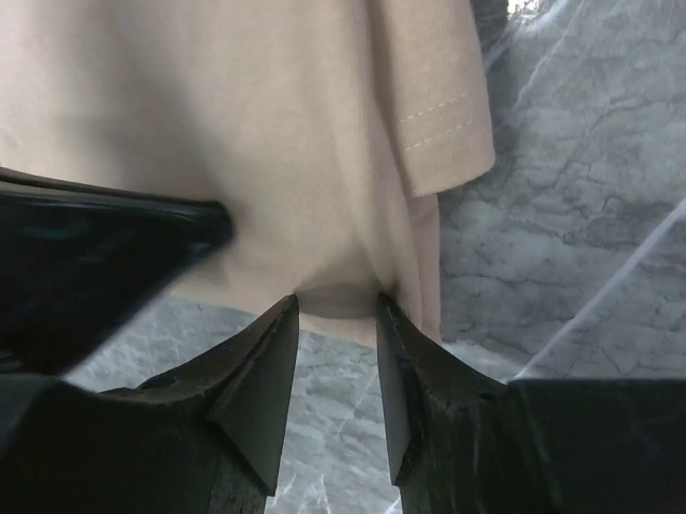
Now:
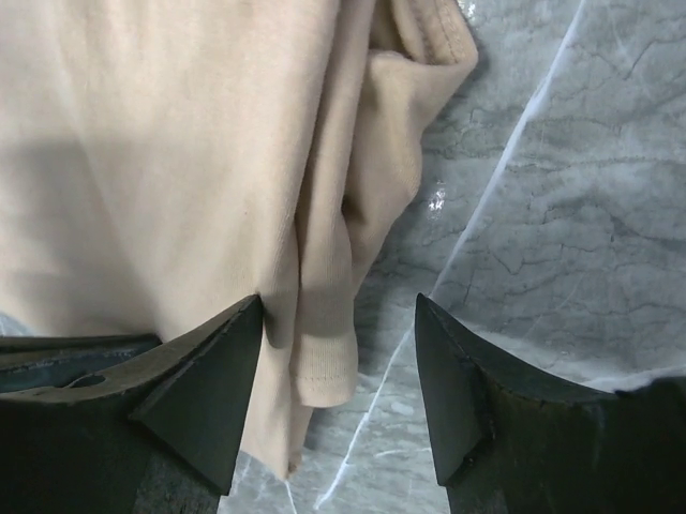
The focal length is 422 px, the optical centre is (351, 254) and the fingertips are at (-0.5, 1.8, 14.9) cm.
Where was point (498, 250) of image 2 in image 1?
[610, 346]
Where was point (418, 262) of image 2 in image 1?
[510, 341]
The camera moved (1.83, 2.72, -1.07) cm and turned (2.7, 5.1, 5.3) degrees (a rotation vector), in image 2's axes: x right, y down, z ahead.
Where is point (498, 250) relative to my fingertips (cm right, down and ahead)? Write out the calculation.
Same point in image 1: (610, 346)
Lens distortion: small
With the camera's turn undone = (610, 346) rotated by (-2.7, -5.1, -5.3) degrees = (571, 340)
Shift in y = 340 - 250 = 90 px
Pixels from centre = 340 - 254 = 86 px
Depth = (focal length * move down - pixels from centre * move ahead) / shift = (422 * 2.72 - 86 * (-1.07)) / 90 = (1147.84 - (-92.02)) / 90 = 1239.86 / 90 = 13.8 cm
Right of the camera = (x - centre x) * depth / focal length = (498 - 351) * 13.8 / 422 = 4.8 cm
Down from the camera = (y - centre y) * depth / focal length = (250 - 254) * 13.8 / 422 = -0.1 cm
Offset = (right, down, depth) - fingertips = (4.8, -0.1, 13.8) - (-0.5, 1.8, 14.9) = (5.3, -1.9, -1.1) cm
Between the fingers? no
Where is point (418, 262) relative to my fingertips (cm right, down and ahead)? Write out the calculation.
Same point in image 1: (510, 341)
Lens distortion: small
With the camera's turn undone = (510, 341) rotated by (-2.7, -5.1, -5.3) degrees = (478, 346)
Shift in y = 346 - 262 = 84 px
Pixels from centre = 346 - 254 = 92 px
Depth = (focal length * move down - pixels from centre * move ahead) / shift = (422 * 2.72 - 92 * (-1.07)) / 84 = (1147.84 - (-98.44)) / 84 = 1246.28 / 84 = 14.8 cm
Right of the camera = (x - centre x) * depth / focal length = (418 - 351) * 14.8 / 422 = 2.3 cm
Down from the camera = (y - centre y) * depth / focal length = (262 - 254) * 14.8 / 422 = 0.3 cm
Offset = (right, down, depth) - fingertips = (2.3, 0.3, 14.8) - (-0.5, 1.8, 14.9) = (2.8, -1.5, -0.1) cm
Between the fingers? maybe
